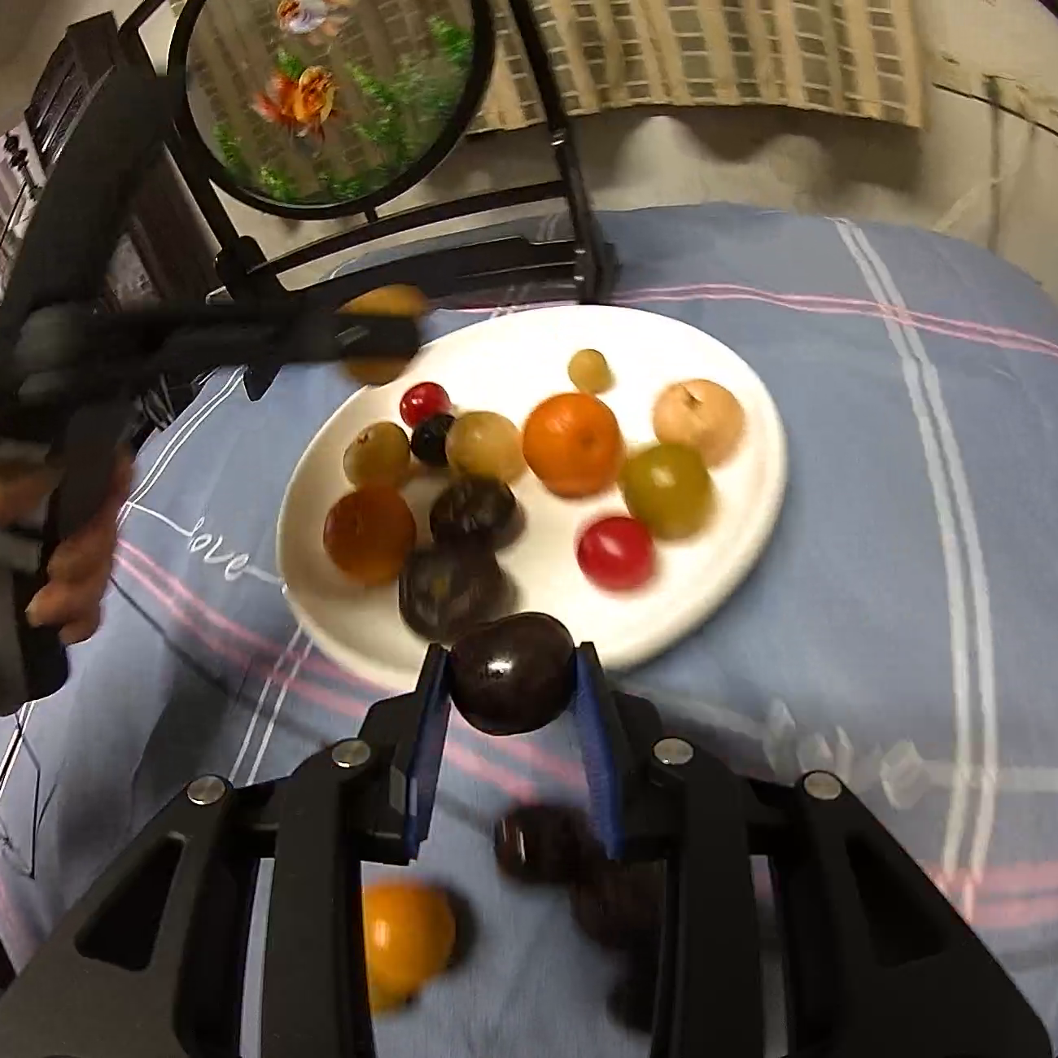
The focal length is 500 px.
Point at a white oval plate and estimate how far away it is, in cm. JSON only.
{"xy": [504, 361], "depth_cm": 31.1}
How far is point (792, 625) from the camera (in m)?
0.170
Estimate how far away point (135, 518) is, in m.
0.363
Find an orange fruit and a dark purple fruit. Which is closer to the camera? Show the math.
Orange fruit: pixel (572, 446), depth ≈ 21.4 cm
Dark purple fruit: pixel (513, 666), depth ≈ 10.8 cm
Depths: 10.8 < 21.4
Closer to the camera: dark purple fruit
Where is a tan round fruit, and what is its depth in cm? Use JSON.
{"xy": [699, 413], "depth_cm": 21.1}
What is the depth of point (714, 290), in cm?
31.2
